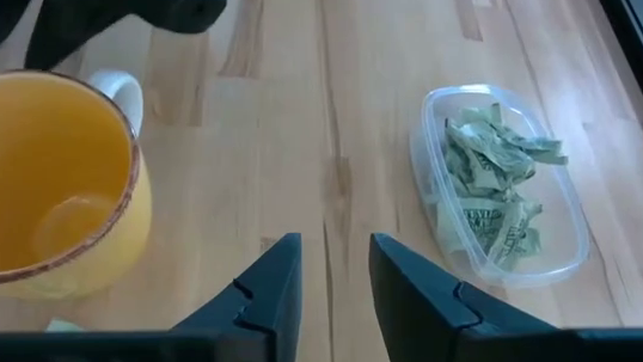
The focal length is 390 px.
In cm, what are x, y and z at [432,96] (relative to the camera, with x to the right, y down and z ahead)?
(7.9, -6.1, 28.5)

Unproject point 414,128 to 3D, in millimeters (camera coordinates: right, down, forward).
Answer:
(76, -43, 327)

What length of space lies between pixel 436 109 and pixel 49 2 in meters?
0.249

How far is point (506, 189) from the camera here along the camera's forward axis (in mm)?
276

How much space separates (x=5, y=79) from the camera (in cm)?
15.1

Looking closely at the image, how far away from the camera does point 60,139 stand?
0.180 meters

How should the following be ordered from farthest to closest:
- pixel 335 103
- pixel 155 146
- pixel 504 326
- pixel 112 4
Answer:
pixel 335 103 → pixel 155 146 → pixel 112 4 → pixel 504 326

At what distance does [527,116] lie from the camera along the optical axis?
30.5cm

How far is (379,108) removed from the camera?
32.6cm

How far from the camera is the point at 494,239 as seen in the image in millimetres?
271

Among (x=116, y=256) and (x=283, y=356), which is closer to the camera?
(x=283, y=356)

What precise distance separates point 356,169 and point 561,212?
0.484 feet

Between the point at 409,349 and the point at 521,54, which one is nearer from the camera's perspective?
the point at 409,349

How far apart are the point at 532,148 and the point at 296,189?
0.543 ft

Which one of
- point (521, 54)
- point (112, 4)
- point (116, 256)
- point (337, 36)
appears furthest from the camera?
point (521, 54)

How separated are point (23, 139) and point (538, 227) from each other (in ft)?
1.074

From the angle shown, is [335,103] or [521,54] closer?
[335,103]

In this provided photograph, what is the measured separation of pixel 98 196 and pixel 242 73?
0.142 m

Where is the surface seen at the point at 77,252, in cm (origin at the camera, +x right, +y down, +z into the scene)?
(-8.6, 2.5, 13.2)

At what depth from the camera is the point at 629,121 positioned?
39.9 centimetres

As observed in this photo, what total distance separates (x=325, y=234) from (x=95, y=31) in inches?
7.64

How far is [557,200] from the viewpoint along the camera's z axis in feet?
0.931

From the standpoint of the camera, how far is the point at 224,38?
0.316 meters
